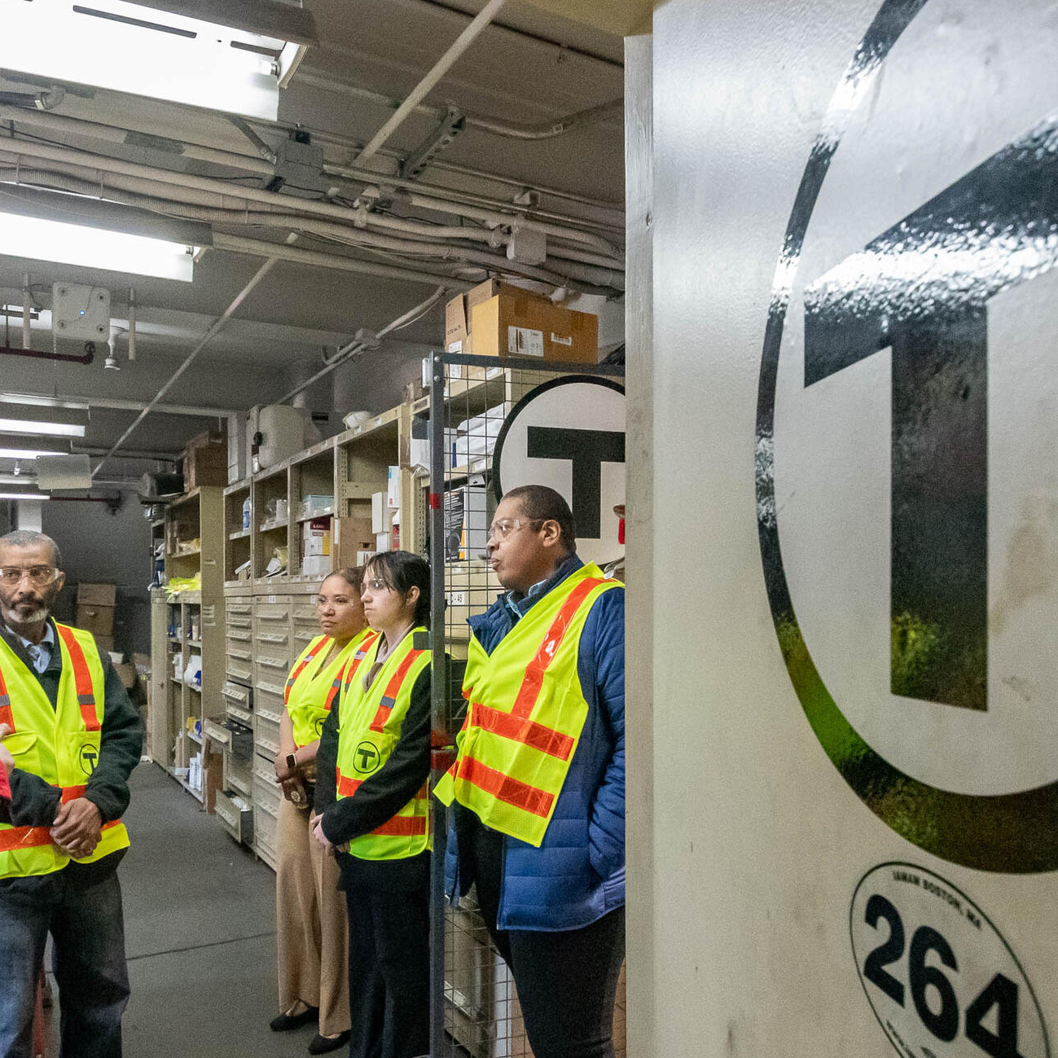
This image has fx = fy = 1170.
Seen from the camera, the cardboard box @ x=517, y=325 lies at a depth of 10.1 ft.
